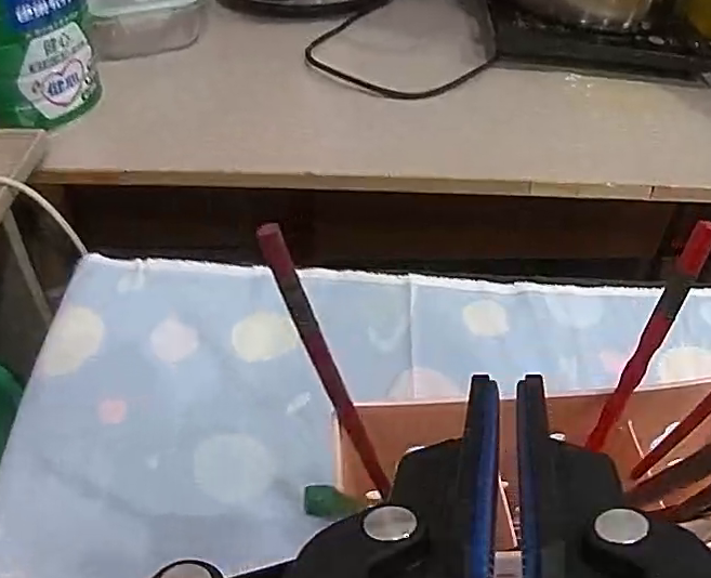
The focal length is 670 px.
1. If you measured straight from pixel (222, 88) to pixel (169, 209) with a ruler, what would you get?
5.2 inches
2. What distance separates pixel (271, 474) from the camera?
14.7 inches
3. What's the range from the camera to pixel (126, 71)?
26.5 inches
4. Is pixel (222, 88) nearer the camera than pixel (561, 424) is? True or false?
false
